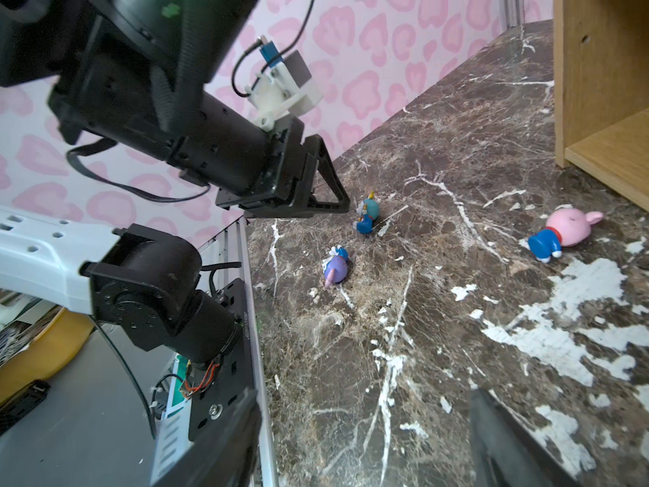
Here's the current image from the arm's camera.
To slide the pink-headed toy near 567,230 toward the centre of the photo, which side of it should I push, left or right? -> right
To slide the teal-headed blue toy near 369,206 horizontally in the image until it touches the pink-headed toy near 567,230, which way does the teal-headed blue toy near 369,206 move, right or left? -> right
Sorting objects by depth in ascending order, with depth measured from the camera, which comes first, the pink-headed toy near 567,230 or the teal-headed blue toy near 369,206? -> the pink-headed toy
